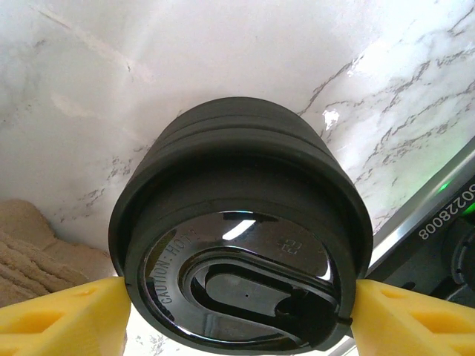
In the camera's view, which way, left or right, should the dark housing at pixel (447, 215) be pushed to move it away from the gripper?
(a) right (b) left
a
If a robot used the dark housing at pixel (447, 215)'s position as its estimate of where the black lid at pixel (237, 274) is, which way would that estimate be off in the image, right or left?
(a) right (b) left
a
